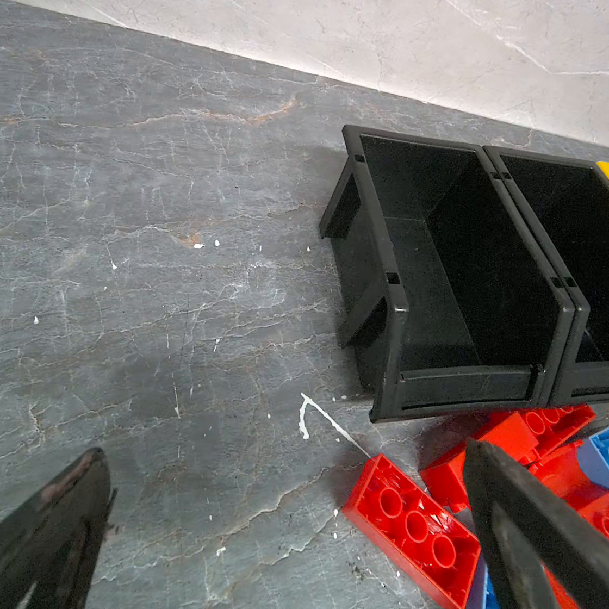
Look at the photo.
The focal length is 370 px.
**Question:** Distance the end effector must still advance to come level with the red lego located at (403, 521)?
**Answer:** about 0.05 m

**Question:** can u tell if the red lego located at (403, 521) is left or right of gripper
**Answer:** right

